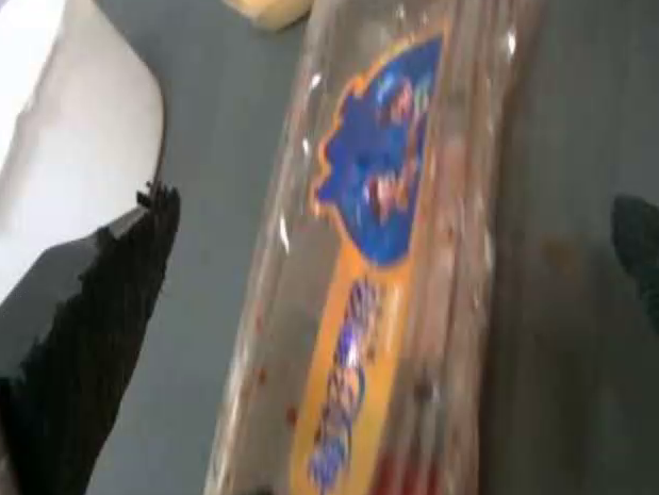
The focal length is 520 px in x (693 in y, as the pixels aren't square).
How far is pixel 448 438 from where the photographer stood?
14.2 cm

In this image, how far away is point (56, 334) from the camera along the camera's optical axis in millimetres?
80

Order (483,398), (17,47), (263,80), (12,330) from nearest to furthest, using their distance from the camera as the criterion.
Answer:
(12,330) < (483,398) < (263,80) < (17,47)

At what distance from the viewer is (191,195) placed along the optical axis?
31.8 centimetres

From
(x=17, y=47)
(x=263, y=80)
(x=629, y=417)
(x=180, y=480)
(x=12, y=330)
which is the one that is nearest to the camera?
(x=12, y=330)

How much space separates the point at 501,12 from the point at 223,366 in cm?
17.4

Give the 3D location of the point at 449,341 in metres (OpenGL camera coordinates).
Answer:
(0.035, -0.020, -0.150)

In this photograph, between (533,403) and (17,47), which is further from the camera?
(17,47)

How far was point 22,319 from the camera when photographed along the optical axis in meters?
0.08

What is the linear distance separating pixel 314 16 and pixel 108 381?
0.19 metres

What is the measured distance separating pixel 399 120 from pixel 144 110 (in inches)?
8.90

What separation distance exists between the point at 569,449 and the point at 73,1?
31.2cm

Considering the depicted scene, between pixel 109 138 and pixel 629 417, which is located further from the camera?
pixel 109 138

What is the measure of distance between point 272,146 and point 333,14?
6.8cm

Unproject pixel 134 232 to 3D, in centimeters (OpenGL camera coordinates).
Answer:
(-3.9, 0.2, -10.5)

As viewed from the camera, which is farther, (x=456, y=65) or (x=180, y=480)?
(x=180, y=480)

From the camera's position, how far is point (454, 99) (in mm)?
172

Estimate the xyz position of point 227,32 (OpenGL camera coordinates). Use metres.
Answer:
(-0.068, 0.108, -0.345)

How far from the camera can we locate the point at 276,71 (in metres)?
0.30

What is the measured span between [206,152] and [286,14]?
82mm

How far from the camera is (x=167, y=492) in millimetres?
260

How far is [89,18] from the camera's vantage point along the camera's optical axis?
321mm

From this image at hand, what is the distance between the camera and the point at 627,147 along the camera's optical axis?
0.16 meters
